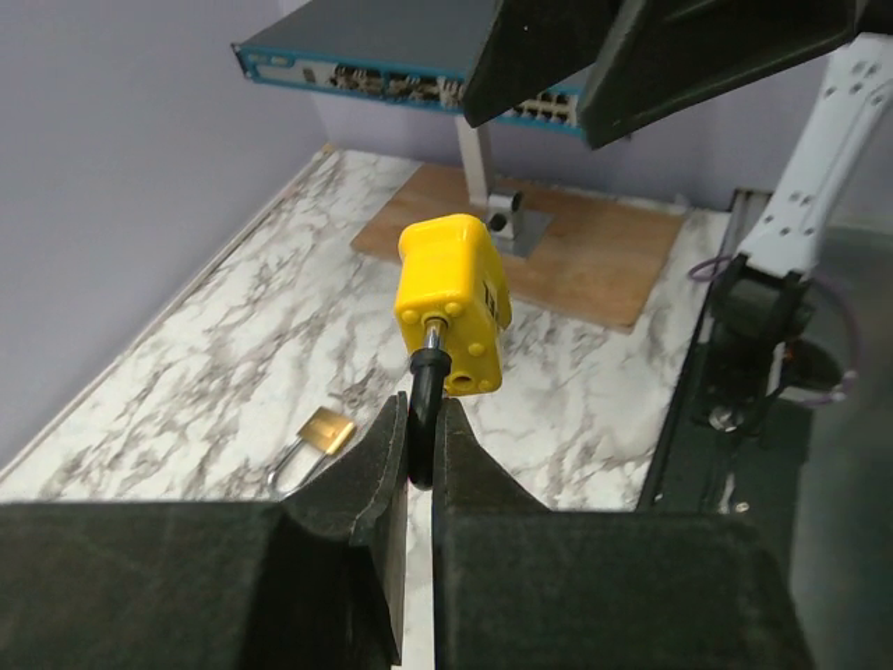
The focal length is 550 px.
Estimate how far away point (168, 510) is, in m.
0.04
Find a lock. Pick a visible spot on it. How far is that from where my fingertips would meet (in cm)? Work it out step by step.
Where the fingertips would meet: at (426, 410), depth: about 14.9 cm
Lock: at (454, 286), depth: about 14.9 cm
Ahead = object depth - fingertip depth = 14.9 - 14.9 = 0.0 cm
Right of the fingertips: about 0.7 cm
Down from the fingertips: about -3.4 cm
Total distance = sqrt(ahead^2 + right^2 + down^2) = sqrt(0.0^2 + 0.7^2 + (-3.4)^2) = 3.5 cm
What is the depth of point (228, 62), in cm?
83.6
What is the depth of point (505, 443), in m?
0.60
